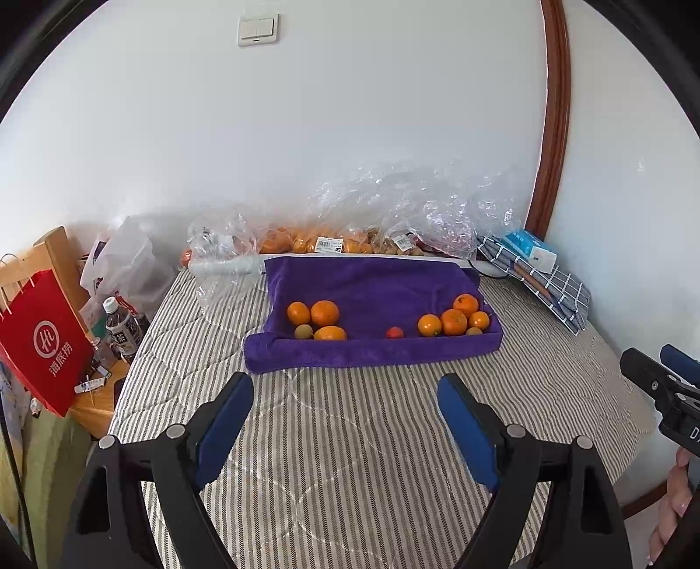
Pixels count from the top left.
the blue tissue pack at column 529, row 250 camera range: 505 mm
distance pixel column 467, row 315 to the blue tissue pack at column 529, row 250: 293 mm
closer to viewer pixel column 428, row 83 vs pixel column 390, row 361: Pixel column 390, row 361
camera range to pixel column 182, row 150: 459 mm
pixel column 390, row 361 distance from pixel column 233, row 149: 535 mm
